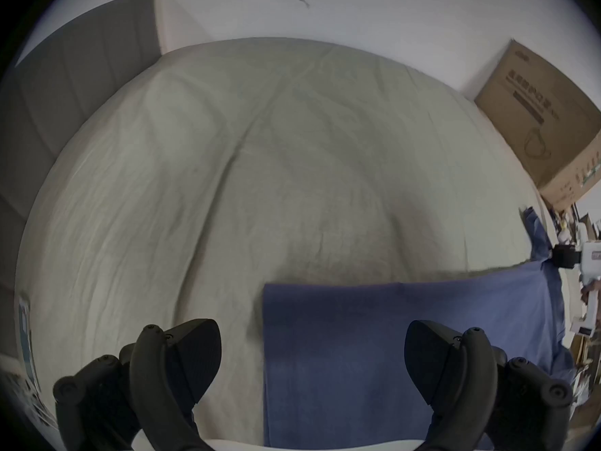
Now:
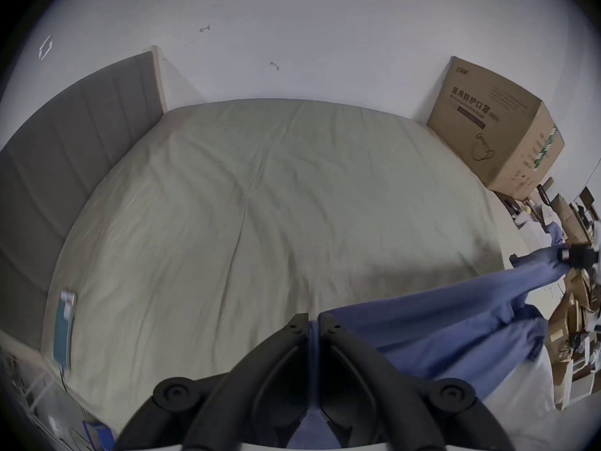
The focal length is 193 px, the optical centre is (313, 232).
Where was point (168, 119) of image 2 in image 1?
[163, 59]
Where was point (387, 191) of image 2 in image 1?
[461, 174]
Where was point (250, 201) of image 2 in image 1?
[241, 157]
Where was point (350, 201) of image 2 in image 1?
[418, 179]
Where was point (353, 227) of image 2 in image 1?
[427, 229]
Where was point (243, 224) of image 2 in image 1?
[220, 203]
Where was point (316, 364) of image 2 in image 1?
moved
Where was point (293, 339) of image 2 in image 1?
on the gripper
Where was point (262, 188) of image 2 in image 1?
[268, 135]
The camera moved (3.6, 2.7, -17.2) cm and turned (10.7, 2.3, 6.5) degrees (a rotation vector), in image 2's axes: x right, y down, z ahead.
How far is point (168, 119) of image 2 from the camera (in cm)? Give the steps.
In image 1: (163, 59)
Lens distortion: too large to triangulate
Depth by eye ≈ 60.1 cm
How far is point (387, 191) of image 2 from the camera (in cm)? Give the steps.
In image 1: (461, 174)
Lens distortion: too large to triangulate
Depth by eye ≈ 43.1 cm
